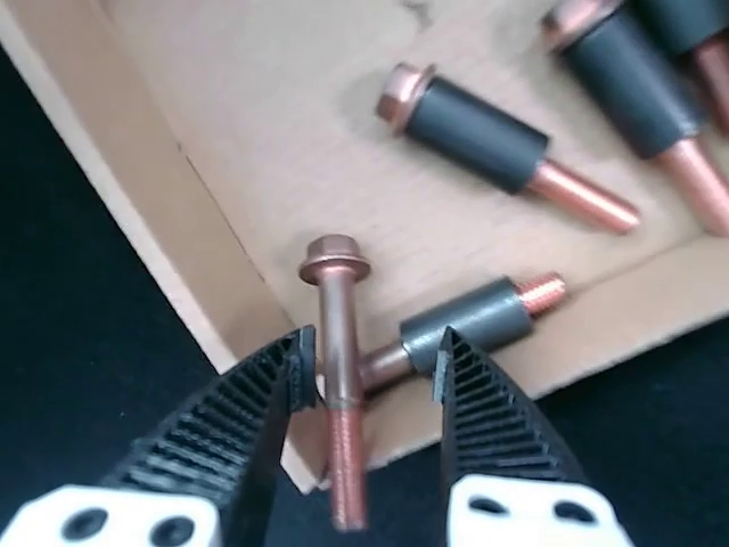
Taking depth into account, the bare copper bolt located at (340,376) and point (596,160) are 9.3 cm apart.
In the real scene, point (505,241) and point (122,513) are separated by 11.9 cm, point to point.
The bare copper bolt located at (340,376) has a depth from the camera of 13.5 cm.
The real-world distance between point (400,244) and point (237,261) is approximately 4.9 cm.
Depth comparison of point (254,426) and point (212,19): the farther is point (212,19).
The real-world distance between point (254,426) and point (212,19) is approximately 11.2 cm.
